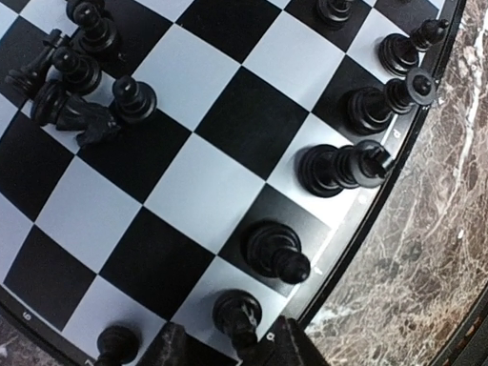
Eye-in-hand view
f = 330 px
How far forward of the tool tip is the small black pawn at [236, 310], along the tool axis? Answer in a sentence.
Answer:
In the pointing direction, the distance still to close between the jaws and the small black pawn at [236, 310] is 1 cm.
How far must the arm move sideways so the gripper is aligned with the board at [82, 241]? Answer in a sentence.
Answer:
I need to move sideways to line up with the board at [82, 241], and the move is 5 cm left.
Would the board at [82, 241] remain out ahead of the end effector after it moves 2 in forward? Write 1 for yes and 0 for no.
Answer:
0
